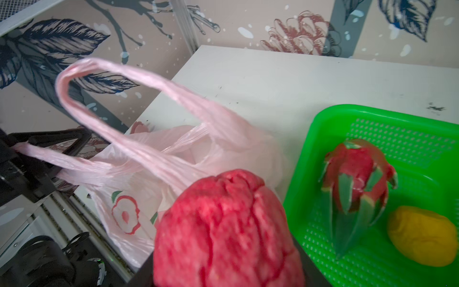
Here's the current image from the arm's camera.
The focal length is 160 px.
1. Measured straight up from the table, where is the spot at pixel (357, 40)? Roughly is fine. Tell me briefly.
Its height is 40 mm.
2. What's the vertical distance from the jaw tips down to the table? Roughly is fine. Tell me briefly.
The tips are 261 mm up.
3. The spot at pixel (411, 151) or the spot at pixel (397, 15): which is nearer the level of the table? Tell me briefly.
The spot at pixel (411, 151) is lower.
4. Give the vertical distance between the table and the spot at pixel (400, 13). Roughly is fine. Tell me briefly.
Its height is 103 mm.
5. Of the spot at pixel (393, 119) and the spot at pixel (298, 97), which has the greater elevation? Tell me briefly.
It's the spot at pixel (393, 119).
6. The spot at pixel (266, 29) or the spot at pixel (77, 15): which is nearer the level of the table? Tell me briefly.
It's the spot at pixel (266, 29).
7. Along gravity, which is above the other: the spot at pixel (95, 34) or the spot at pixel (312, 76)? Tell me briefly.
The spot at pixel (95, 34) is higher.
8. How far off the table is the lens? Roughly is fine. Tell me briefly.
The camera is at 364 mm.
